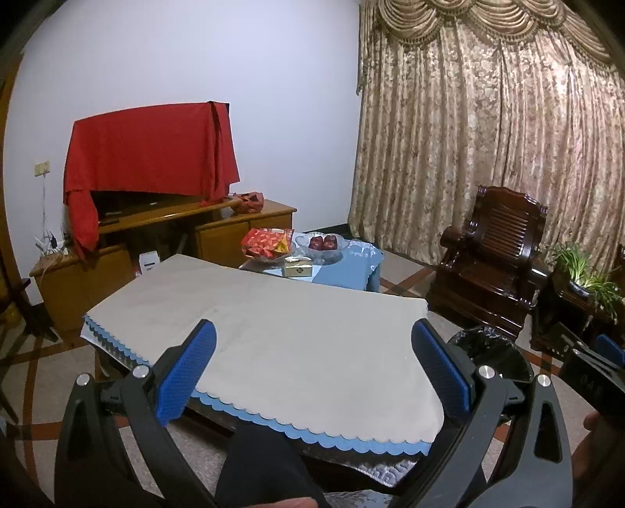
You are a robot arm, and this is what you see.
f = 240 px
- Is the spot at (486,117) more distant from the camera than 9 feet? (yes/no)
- no
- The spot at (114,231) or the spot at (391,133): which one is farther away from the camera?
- Looks like the spot at (391,133).
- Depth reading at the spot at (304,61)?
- I'd say 6.0 feet.
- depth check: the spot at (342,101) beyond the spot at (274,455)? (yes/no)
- yes
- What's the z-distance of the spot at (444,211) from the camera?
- It's 7.1 feet away.
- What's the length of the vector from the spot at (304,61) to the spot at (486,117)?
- The distance is about 6.1 feet.
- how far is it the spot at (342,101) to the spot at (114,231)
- My estimate is 8.5 feet.
